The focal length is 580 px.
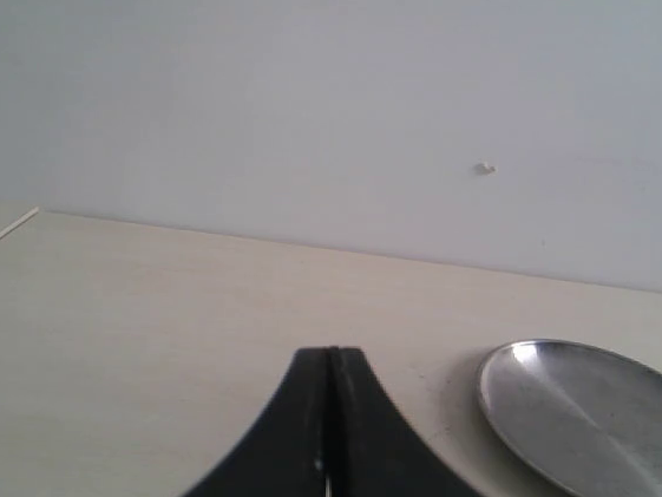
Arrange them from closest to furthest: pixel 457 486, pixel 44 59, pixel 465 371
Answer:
pixel 457 486, pixel 465 371, pixel 44 59

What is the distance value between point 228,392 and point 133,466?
9.2 centimetres

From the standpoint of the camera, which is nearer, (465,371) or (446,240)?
(465,371)

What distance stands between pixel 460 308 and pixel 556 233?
172mm

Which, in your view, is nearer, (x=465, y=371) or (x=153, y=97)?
(x=465, y=371)

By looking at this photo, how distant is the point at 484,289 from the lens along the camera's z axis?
663 mm

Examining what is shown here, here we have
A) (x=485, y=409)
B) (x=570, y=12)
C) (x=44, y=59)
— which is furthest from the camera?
(x=44, y=59)

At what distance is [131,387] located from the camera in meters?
0.44

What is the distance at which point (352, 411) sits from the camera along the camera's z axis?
0.09m

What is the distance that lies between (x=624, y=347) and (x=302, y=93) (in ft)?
1.38

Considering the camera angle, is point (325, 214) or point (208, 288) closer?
point (208, 288)

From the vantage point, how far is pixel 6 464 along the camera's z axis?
0.37 metres

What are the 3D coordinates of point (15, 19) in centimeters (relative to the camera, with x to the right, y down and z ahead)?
(-33.4, -24.3, 61.4)

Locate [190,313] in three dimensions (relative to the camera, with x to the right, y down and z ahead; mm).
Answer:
(-132, 61, 547)

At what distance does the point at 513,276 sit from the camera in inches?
27.76

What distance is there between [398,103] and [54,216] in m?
0.43

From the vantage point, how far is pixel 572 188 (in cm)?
66.7

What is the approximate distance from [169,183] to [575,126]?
1.526ft

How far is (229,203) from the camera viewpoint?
69.9 centimetres

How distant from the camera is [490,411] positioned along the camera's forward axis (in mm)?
447

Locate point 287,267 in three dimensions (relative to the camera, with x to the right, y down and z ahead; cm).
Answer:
(-4.9, 2.1, 65.6)

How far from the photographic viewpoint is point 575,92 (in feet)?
2.03
